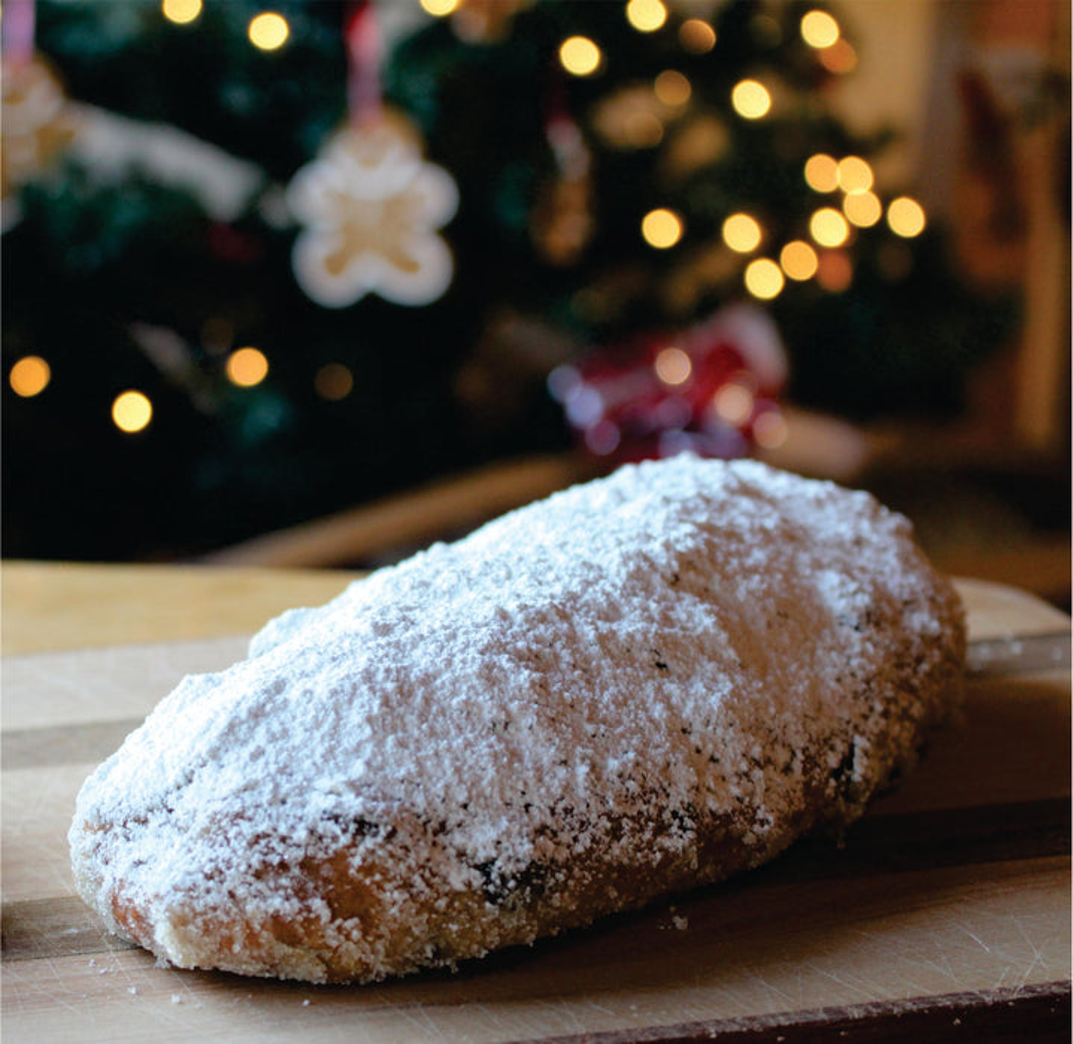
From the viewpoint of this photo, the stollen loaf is 45.3 centimeters away.
